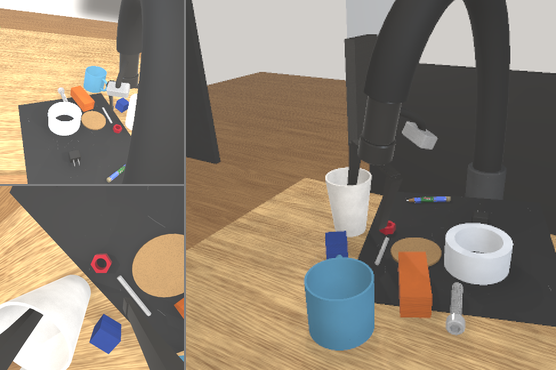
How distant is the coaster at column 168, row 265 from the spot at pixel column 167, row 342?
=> 0.134 m
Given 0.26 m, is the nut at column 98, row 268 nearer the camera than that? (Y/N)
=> Y
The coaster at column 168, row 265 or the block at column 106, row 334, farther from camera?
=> The block
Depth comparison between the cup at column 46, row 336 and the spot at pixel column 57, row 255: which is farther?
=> The spot at pixel column 57, row 255
